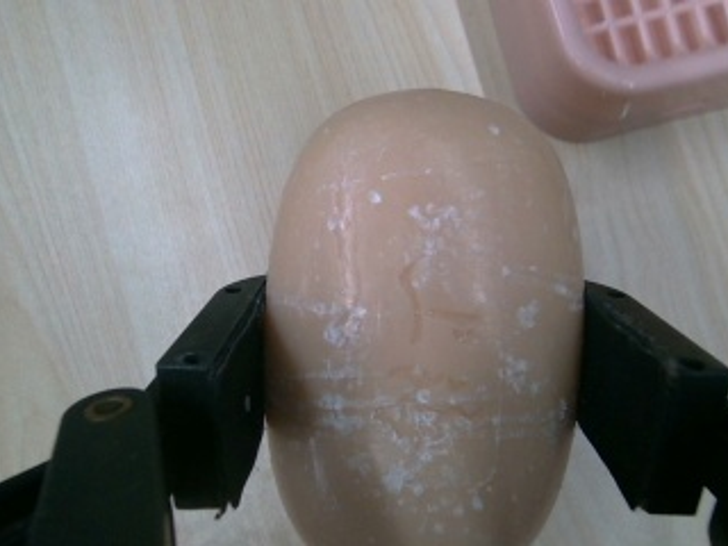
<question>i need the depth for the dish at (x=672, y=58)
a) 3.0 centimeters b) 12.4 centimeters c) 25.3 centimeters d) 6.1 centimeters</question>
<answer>b) 12.4 centimeters</answer>
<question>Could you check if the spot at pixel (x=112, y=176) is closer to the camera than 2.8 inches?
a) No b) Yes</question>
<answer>a) No</answer>
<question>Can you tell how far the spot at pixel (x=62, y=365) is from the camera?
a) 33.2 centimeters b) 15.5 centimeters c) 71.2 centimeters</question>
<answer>b) 15.5 centimeters</answer>
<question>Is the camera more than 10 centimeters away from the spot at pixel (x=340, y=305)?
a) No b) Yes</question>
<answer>a) No</answer>
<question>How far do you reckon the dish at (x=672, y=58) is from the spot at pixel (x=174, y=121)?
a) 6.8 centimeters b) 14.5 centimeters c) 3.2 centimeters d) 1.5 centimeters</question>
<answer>b) 14.5 centimeters</answer>
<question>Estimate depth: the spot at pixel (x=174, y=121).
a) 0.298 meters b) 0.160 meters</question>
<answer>b) 0.160 meters</answer>
